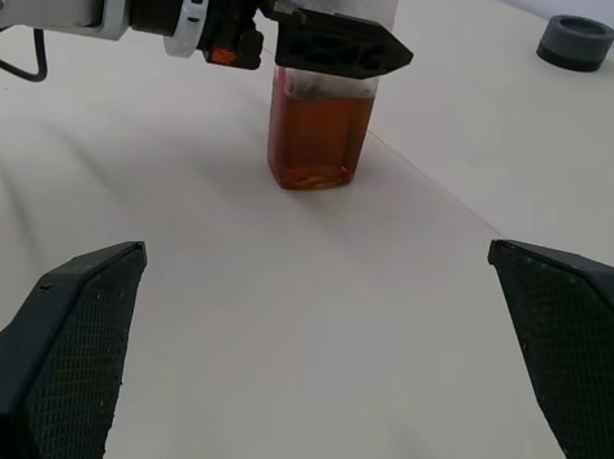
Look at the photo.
lens-to-drink at (314, 139) distance: 30.6 centimeters
pixel (44, 422) depth value: 5.9 centimeters
camera depth of pixel (584, 262): 8.4 centimeters
dist pixel (584, 262) to the drink at (314, 139): 23.3 centimeters
less depth (pixel (319, 42) vs pixel (114, 379)): pixel (114, 379)
pixel (382, 318) depth estimate: 25.4 centimeters
